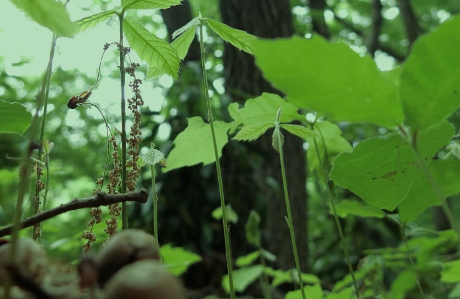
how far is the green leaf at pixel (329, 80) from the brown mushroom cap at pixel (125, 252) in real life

3.7 in.

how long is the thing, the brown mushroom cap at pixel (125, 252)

0.8 in.

